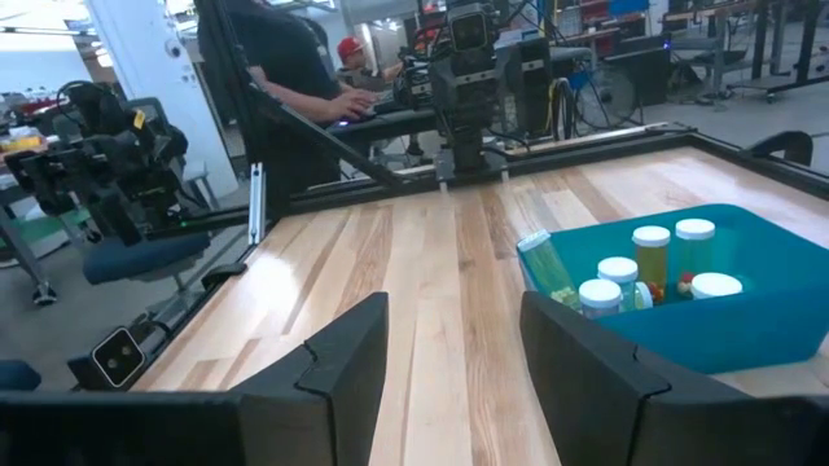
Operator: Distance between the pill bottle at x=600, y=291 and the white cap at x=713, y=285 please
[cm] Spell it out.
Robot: seven centimetres
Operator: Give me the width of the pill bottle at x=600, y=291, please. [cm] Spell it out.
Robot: three centimetres
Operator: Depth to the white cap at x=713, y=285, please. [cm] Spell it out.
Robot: twenty-six centimetres
